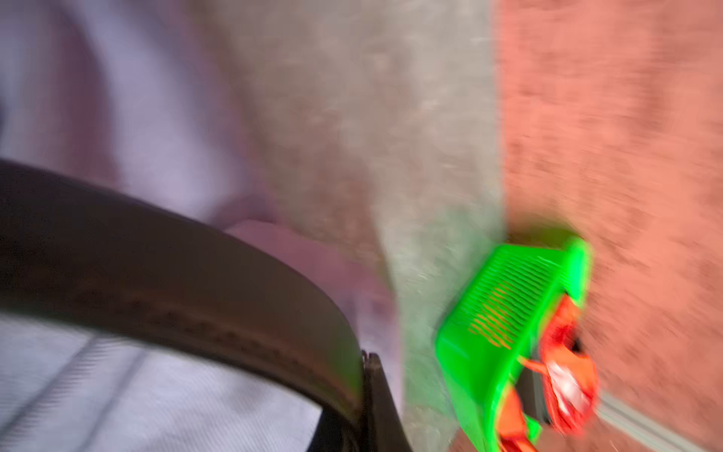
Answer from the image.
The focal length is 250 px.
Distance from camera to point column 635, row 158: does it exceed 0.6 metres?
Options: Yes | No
No
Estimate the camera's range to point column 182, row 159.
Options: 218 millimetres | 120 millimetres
120 millimetres
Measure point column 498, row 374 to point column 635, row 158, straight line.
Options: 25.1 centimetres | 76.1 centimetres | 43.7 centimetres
25.1 centimetres
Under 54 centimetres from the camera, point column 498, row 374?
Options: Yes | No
Yes
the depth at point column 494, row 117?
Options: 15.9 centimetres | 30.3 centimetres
30.3 centimetres
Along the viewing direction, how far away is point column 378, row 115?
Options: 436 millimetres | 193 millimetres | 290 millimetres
193 millimetres
